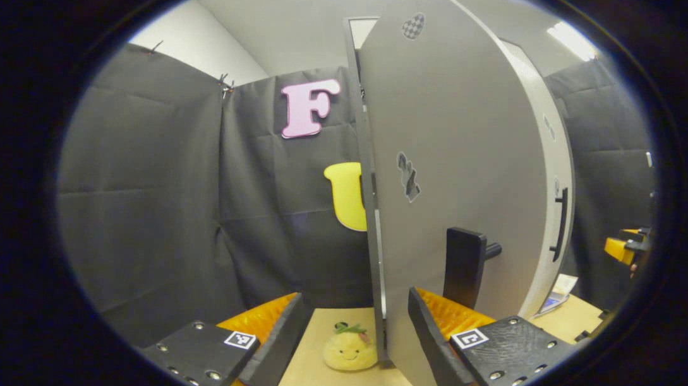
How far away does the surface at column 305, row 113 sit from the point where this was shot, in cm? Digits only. 85.6
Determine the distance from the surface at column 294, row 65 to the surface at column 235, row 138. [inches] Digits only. 75.6
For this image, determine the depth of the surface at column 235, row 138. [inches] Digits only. 33.4
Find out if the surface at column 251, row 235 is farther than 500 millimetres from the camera yes
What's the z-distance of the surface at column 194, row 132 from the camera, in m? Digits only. 0.682
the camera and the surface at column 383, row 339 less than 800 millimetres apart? yes
